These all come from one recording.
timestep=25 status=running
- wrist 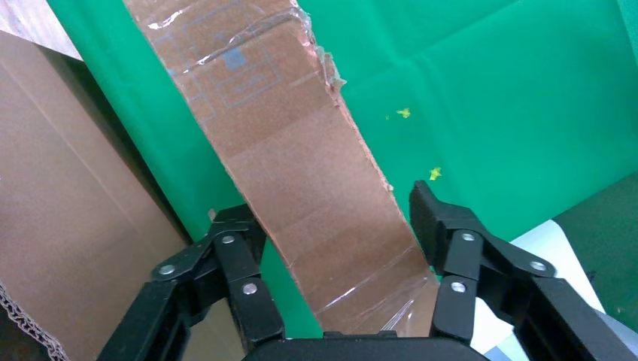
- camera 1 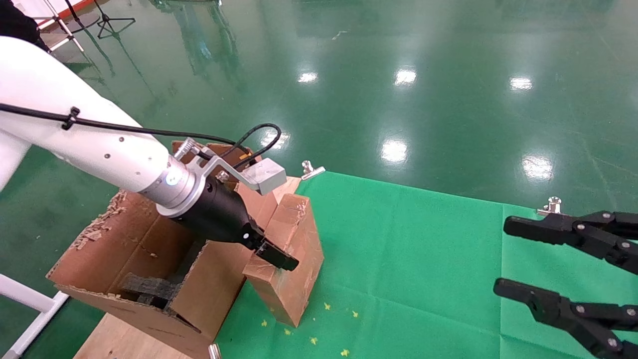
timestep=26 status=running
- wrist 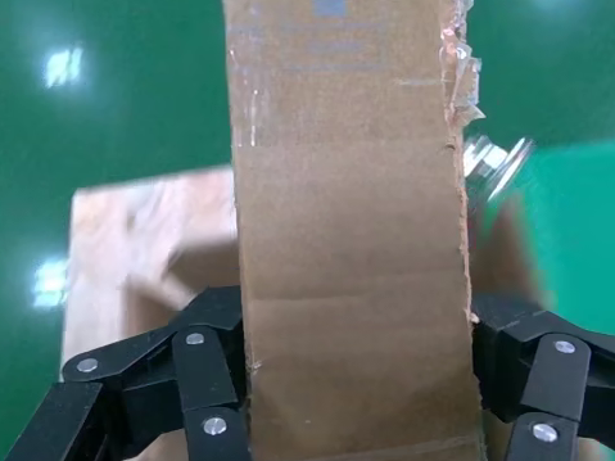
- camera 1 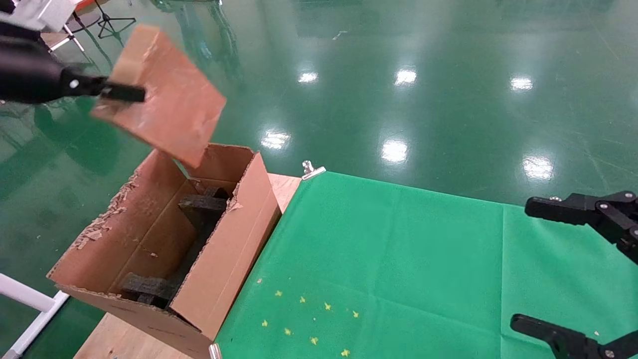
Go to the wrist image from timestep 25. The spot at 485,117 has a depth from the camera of 15.5 in.
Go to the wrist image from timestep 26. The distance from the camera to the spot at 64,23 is 28.0 in.
